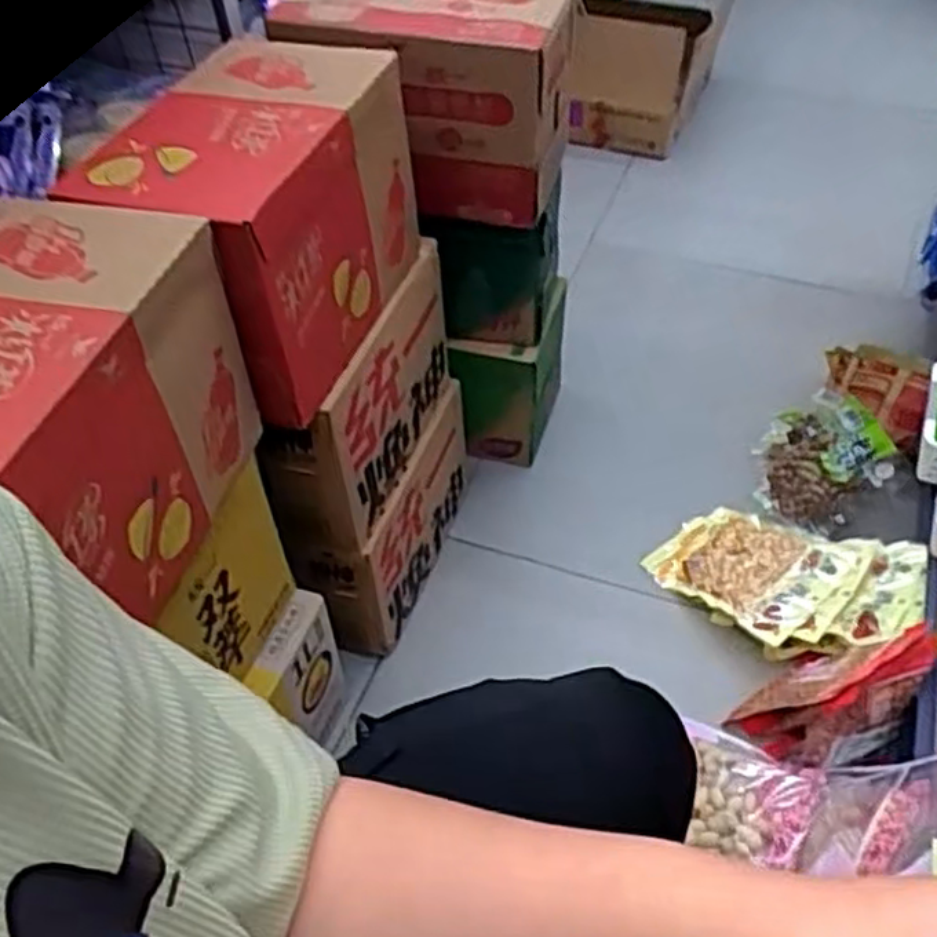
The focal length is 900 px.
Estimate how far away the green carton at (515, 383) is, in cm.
136.0
